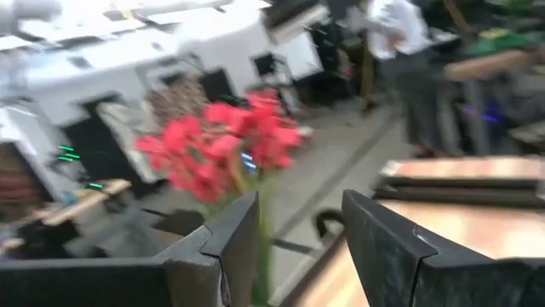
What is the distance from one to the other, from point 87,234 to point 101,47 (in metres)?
2.896

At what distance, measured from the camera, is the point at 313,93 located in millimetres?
5266

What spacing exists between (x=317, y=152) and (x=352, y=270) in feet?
10.871

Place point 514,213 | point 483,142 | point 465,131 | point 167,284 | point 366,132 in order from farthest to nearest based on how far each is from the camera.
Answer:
point 366,132 > point 465,131 > point 483,142 > point 514,213 > point 167,284

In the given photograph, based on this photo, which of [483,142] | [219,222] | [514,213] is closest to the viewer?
[219,222]

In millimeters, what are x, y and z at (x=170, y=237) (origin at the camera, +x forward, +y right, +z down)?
(2949, -1122, 872)

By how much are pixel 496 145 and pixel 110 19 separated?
4498mm

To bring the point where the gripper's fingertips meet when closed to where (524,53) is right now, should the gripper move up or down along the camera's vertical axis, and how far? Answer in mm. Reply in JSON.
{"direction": "up", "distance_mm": 518}

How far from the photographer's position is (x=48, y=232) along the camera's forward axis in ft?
4.497

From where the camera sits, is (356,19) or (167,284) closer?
(167,284)

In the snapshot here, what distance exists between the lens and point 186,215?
11.057ft

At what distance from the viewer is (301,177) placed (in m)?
3.184

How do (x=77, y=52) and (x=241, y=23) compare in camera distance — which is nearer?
(x=77, y=52)

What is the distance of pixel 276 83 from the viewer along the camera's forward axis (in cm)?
435.3

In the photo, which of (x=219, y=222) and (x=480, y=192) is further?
(x=480, y=192)

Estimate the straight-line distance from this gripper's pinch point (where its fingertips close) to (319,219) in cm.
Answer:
51.2

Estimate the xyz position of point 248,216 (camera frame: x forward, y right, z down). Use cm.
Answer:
(8.3, -0.8, 1.8)

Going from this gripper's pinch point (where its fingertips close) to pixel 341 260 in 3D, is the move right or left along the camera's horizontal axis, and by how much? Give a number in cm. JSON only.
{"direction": "right", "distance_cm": 11.1}

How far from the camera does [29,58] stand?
11.423ft

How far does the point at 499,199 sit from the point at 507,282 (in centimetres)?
56.1

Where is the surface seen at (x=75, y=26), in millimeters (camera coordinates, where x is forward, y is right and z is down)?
(3546, -2601, -1680)

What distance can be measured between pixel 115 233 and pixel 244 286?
2741 millimetres

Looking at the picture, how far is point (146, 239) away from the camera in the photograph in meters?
2.652

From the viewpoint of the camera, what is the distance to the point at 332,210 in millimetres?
583

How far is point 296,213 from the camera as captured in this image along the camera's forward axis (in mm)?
2479

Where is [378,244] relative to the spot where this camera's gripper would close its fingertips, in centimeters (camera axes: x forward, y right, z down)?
(-3.4, 1.8, 0.5)

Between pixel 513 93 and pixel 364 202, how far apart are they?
3.037 meters
